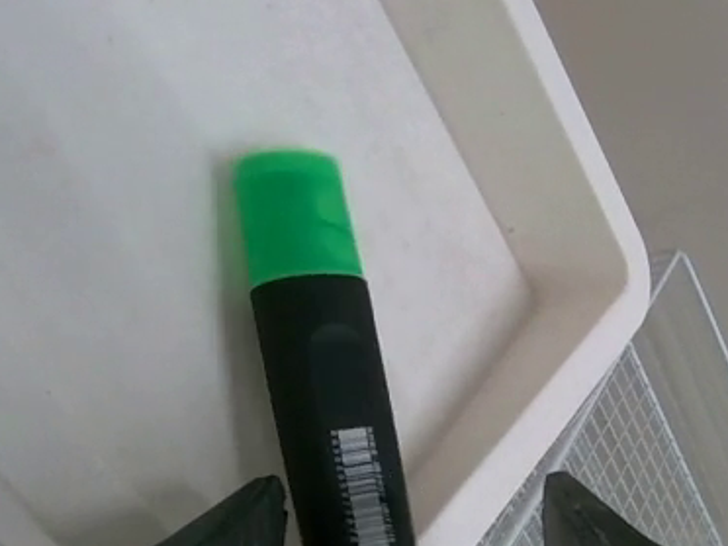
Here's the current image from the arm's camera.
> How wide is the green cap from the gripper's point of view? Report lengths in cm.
Best guess: 2.4 centimetres.
